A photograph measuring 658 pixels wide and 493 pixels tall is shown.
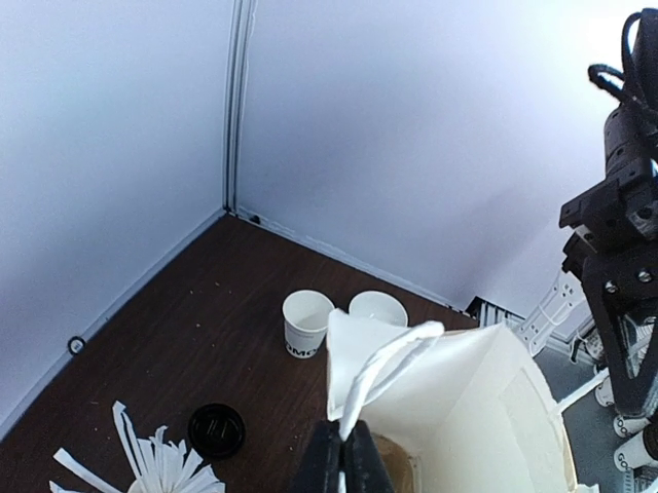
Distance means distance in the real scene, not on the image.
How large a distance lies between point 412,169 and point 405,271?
0.898 ft

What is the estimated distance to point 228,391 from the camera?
542 mm

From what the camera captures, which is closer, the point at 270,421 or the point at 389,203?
the point at 270,421

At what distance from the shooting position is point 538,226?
2.172 feet

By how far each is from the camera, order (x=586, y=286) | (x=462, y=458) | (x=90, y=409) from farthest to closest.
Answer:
(x=90, y=409) → (x=462, y=458) → (x=586, y=286)

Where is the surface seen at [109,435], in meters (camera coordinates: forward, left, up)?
(0.426, 0.371, -0.291)

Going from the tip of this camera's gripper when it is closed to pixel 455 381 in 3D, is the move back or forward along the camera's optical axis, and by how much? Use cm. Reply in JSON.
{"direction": "forward", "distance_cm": 11.8}

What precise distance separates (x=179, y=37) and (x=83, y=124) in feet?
0.799

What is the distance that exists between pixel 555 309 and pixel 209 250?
0.720 meters

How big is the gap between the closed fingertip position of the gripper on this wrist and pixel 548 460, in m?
0.135

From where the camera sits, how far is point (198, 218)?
2.720 feet

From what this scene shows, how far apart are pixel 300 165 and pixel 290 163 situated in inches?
1.06

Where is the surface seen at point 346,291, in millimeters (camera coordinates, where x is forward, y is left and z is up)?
(771, -20, -77)

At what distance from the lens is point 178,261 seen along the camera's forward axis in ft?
2.403

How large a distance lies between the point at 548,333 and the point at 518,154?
34.4cm

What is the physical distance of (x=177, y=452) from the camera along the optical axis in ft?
0.886

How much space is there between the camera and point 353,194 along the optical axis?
2.601 feet

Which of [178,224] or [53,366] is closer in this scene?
[53,366]

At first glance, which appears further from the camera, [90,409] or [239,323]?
[239,323]

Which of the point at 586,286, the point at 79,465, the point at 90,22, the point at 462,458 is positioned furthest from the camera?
the point at 90,22

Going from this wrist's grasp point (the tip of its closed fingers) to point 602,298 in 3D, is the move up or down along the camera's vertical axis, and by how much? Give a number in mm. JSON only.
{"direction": "up", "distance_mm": 32}

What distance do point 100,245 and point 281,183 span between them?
1.504 feet

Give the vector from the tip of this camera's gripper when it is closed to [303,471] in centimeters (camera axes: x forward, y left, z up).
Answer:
(-2.7, 0.9, 0.5)

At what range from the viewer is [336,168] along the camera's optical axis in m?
0.767

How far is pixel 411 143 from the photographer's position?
670mm

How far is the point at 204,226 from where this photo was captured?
0.835 meters

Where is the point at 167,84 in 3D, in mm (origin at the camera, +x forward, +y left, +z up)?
(538, 319, 321)
